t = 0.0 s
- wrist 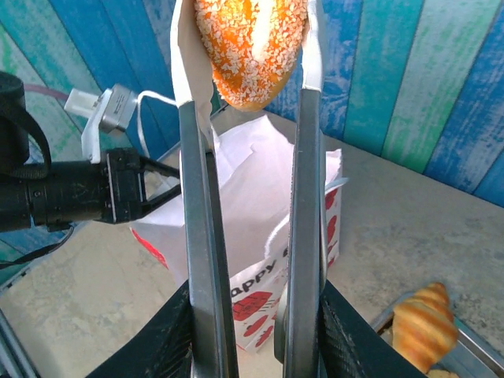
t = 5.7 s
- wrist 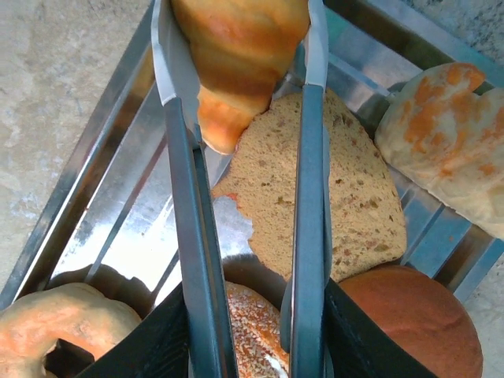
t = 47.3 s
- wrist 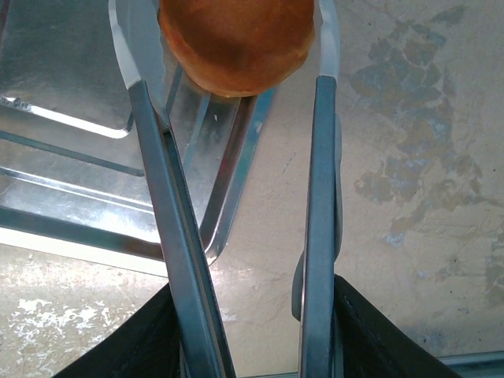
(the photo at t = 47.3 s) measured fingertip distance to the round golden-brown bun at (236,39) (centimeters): 13.0
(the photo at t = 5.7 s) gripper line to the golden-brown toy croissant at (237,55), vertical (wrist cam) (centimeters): up: 6.1
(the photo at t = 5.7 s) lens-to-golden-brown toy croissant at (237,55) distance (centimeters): 14.0
